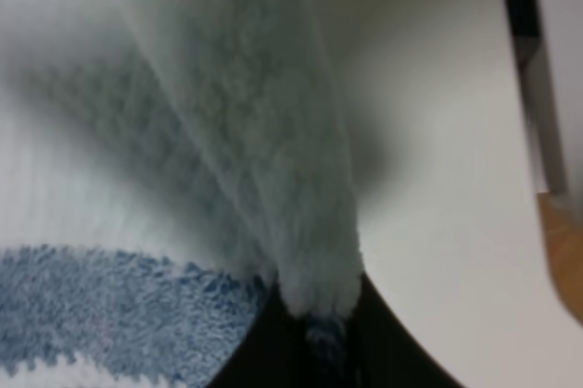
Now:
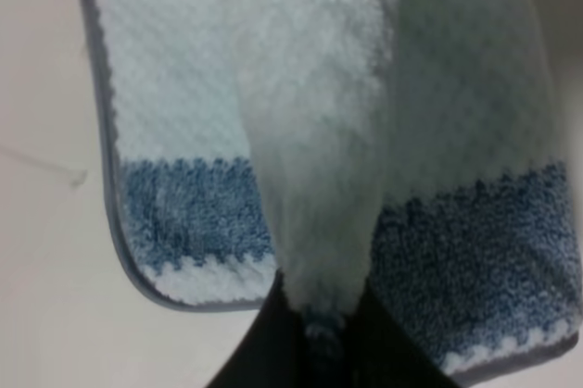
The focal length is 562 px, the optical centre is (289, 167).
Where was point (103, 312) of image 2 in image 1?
out of view
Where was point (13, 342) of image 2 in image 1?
out of view
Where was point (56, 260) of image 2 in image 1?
out of view
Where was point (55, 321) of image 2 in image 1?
out of view
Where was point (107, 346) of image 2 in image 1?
out of view
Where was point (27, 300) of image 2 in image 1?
out of view
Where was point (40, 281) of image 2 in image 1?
out of view
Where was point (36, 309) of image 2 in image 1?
out of view
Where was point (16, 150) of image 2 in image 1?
out of view
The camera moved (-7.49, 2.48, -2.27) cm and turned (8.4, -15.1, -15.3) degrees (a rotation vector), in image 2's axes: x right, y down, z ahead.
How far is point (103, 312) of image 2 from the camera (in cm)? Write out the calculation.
Same point in image 1: out of view, so can't triangulate
Depth ~ 26.0 cm
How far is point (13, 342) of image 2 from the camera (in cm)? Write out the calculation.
Same point in image 1: out of view, so can't triangulate
Depth ~ 27.4 cm
